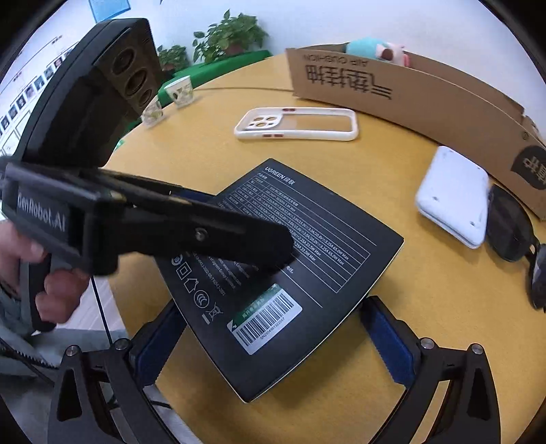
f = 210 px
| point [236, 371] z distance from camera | 0.07 m |
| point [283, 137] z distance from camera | 0.22 m |
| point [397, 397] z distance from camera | 0.07 m |
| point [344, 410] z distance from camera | 0.08 m |
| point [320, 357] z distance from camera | 0.10 m |
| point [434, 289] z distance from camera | 0.10 m |
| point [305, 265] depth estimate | 0.09 m |
